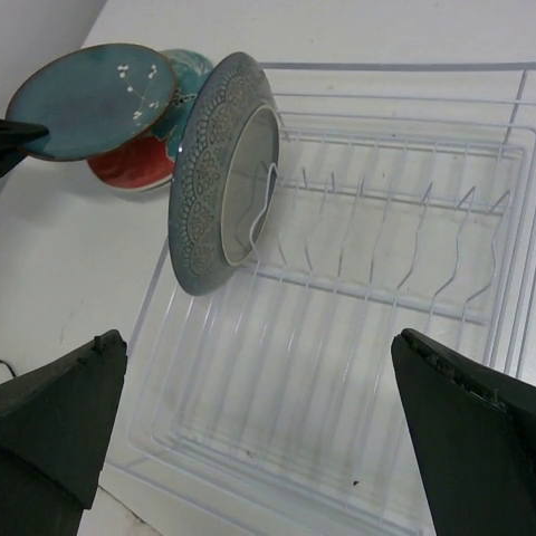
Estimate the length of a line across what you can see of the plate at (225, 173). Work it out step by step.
True size ≈ 19.6 cm
Opposite edges: (200, 294), (249, 55)
Size in the image = √((249 − 200)² + (294 − 55)²) = 244 px
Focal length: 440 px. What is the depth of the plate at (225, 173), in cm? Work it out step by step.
Depth = focal length × true size ÷ size in the image = 440 × 19.6 ÷ 244 = 35.3 cm
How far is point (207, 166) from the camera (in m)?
0.309
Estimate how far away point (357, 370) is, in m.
0.423
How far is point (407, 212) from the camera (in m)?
0.451
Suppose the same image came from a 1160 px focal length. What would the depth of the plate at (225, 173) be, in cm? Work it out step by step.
Depth = focal length × true size ÷ size in the image = 1160 × 19.6 ÷ 244 = 93.2 cm
